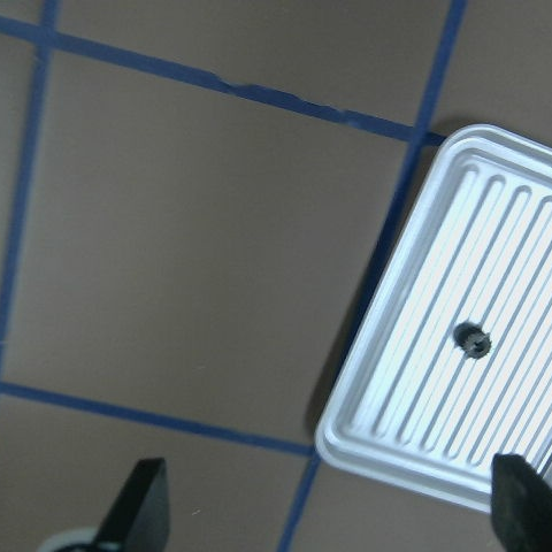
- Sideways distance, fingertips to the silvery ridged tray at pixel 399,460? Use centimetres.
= 7.2 right
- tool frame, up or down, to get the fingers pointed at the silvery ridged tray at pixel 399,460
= down
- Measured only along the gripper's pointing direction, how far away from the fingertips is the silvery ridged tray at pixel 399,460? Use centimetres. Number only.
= 22.8
